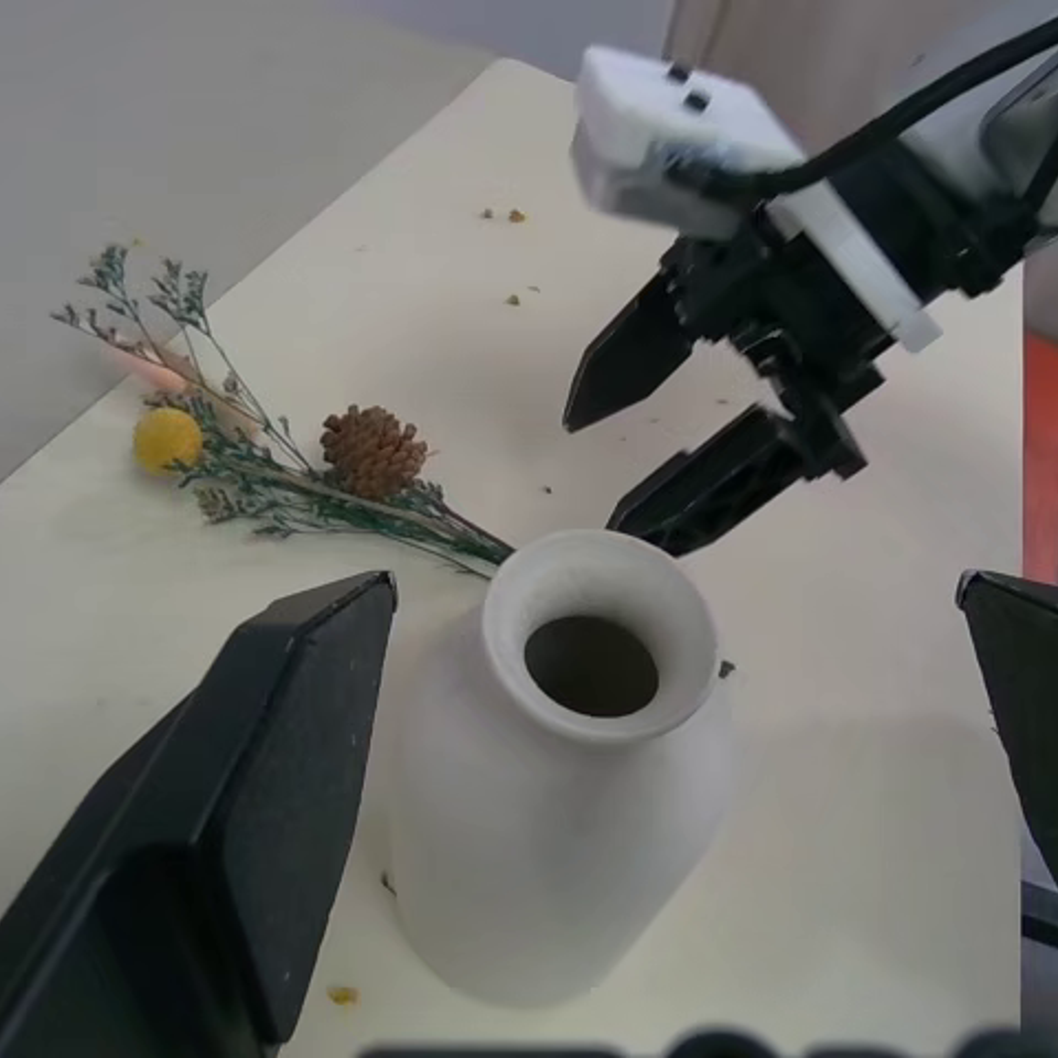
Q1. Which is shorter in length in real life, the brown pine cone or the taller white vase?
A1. The brown pine cone.

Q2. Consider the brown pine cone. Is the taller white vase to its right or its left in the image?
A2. Right.

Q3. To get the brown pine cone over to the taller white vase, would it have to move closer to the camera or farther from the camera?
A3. Closer.

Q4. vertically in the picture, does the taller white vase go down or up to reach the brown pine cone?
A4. Up.

